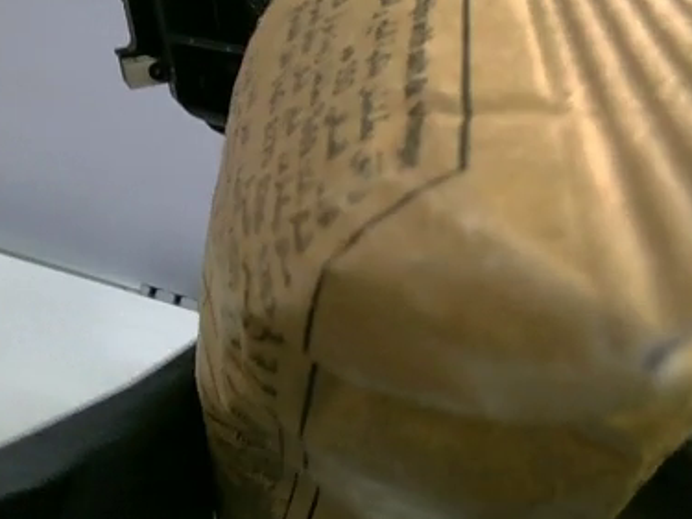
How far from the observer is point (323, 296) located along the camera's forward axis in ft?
0.22

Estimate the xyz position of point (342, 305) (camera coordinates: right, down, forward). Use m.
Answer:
(0.000, 0.004, 0.067)

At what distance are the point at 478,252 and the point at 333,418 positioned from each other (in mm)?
24

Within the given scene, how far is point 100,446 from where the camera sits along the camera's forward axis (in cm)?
8.8

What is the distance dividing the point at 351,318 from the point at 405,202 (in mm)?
12

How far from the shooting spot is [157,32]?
0.730 feet

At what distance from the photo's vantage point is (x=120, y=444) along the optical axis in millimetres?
88

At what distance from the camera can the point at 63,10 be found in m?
0.75

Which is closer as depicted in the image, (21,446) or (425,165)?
(425,165)

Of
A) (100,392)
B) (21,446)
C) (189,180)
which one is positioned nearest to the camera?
(21,446)

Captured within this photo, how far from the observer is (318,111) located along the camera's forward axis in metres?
0.07

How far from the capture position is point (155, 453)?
0.09m

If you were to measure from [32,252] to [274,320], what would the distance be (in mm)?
869

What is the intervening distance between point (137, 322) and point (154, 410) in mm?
730

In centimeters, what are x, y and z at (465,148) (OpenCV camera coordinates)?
(1.1, -1.0, 6.5)

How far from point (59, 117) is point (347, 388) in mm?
822

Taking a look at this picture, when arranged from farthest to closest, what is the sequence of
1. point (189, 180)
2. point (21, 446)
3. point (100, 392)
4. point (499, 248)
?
point (189, 180), point (100, 392), point (21, 446), point (499, 248)

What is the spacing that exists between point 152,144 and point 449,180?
32.08 inches

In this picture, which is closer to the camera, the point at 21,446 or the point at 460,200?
the point at 460,200

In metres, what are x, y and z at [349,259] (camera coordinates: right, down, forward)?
(0.000, 0.000, 0.066)

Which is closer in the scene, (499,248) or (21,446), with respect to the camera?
(499,248)

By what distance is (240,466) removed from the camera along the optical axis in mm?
90

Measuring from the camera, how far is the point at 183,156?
2.778 ft
